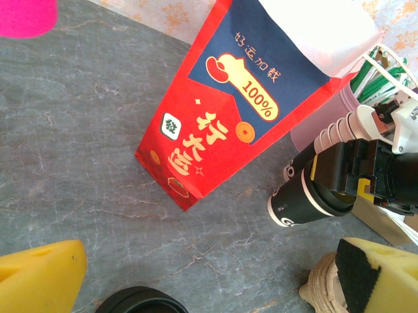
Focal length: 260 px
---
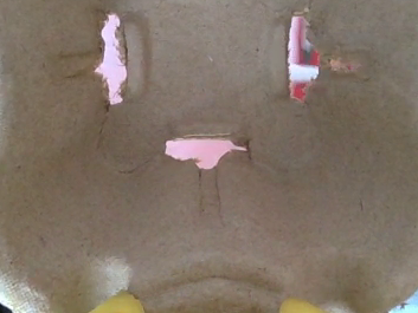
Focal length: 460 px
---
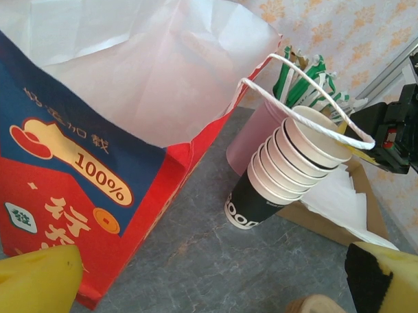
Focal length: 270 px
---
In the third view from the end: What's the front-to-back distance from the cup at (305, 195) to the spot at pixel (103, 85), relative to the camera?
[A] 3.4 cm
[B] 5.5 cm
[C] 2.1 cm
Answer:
B
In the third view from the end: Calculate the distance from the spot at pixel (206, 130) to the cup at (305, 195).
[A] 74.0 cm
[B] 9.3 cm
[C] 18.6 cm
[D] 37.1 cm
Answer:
C
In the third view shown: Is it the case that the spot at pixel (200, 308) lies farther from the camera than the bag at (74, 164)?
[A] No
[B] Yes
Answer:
B
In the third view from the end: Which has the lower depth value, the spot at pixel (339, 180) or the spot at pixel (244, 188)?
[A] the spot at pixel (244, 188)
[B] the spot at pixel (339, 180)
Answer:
B
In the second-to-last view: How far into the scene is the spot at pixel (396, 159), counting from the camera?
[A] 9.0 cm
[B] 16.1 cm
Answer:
A
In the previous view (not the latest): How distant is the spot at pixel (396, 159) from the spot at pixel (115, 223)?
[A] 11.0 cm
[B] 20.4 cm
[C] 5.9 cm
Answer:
C
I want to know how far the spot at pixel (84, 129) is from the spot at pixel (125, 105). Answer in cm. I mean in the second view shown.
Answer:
1.2 cm
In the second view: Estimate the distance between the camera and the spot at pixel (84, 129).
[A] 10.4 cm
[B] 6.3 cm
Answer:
A
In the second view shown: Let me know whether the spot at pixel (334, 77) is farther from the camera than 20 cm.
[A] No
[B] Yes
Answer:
A
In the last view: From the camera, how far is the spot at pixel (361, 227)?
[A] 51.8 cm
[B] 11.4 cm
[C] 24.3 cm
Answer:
A
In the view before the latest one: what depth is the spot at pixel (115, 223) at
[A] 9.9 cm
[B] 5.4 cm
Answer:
A
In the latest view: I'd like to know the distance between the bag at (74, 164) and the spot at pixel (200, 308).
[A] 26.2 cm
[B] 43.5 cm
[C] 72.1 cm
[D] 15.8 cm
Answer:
A
